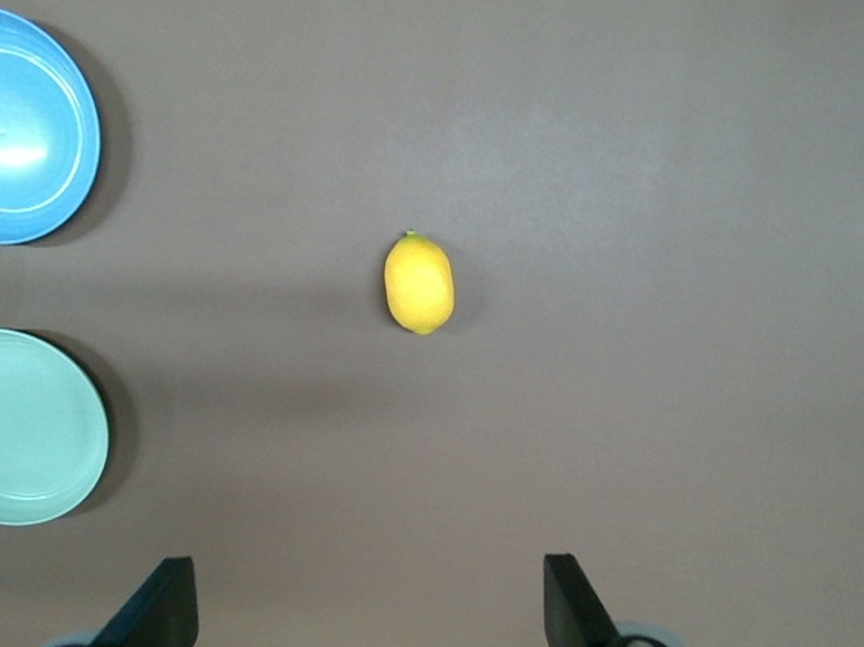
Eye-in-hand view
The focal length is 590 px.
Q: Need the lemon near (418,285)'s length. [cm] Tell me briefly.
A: Probably 8.7cm.
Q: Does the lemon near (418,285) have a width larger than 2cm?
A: yes
